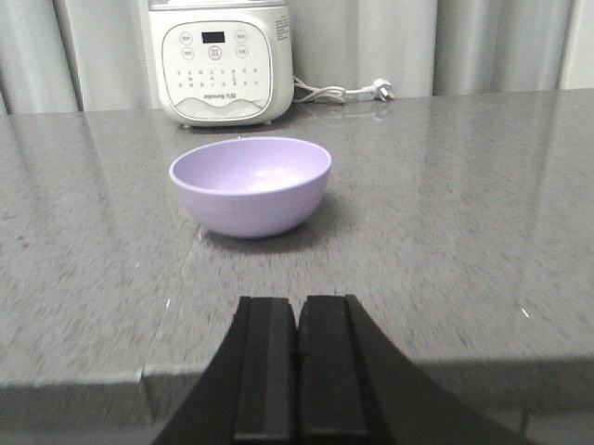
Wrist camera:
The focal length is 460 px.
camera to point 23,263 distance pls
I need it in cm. It's 36.5 cm away.
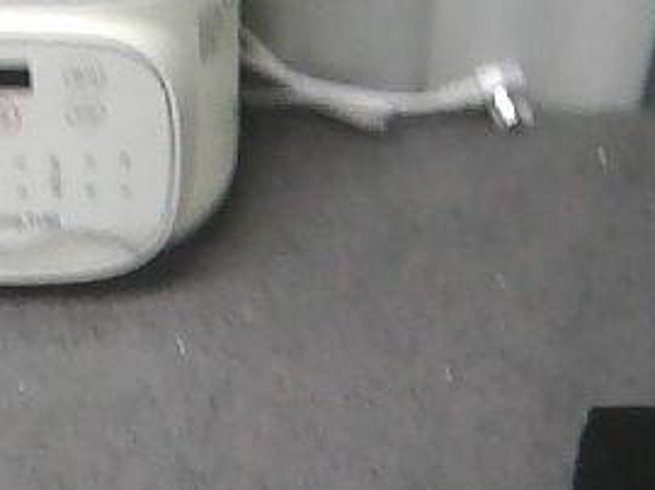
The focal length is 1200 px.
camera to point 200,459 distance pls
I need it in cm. It's 51.3 cm away.
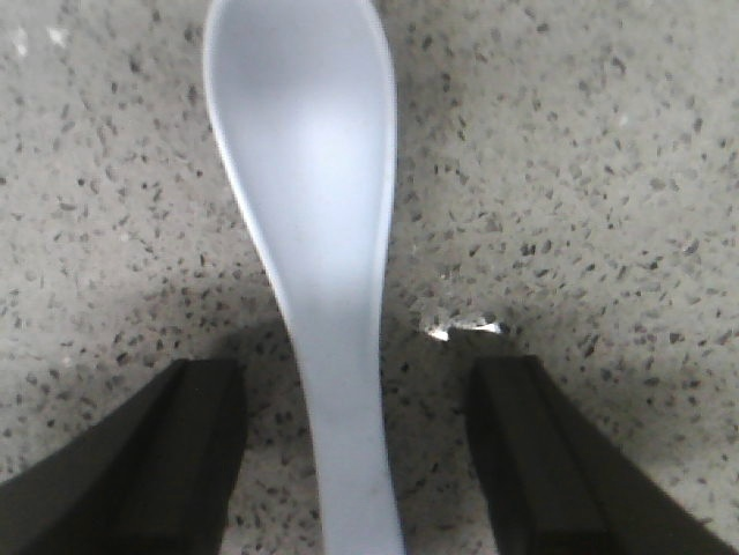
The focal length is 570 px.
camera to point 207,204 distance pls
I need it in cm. It's 13.1 cm away.
